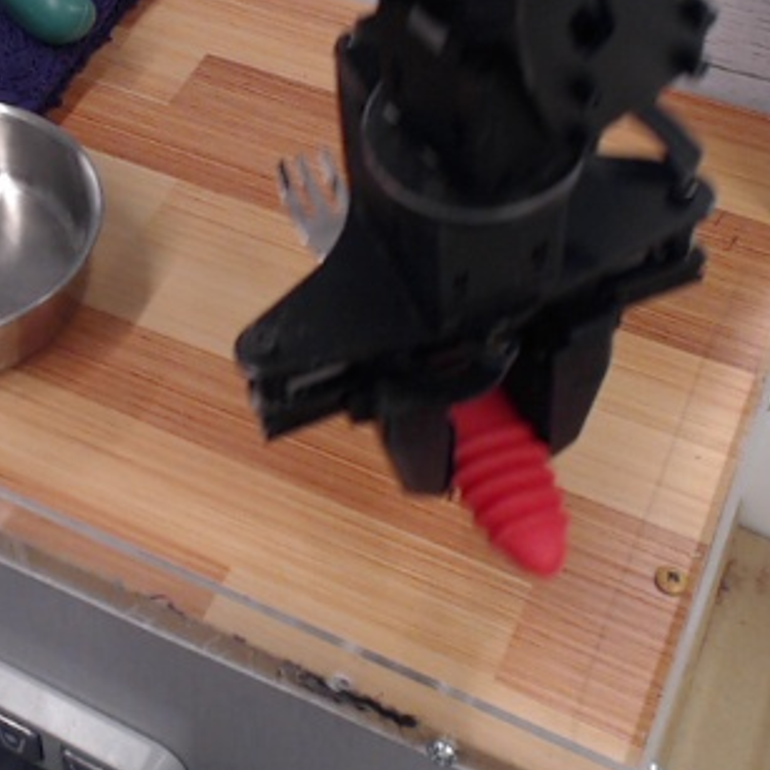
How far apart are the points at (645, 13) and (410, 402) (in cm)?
10.4
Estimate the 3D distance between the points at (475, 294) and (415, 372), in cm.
2.6
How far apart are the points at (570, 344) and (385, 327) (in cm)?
4.2
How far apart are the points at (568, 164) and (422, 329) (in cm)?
5.2
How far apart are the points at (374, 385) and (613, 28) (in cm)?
10.2
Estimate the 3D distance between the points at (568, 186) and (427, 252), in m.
0.03
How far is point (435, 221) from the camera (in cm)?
27.3
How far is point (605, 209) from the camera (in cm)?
31.2
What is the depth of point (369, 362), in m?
0.31
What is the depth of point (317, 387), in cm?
31.7
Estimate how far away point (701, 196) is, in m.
0.31
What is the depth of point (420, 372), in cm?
31.6
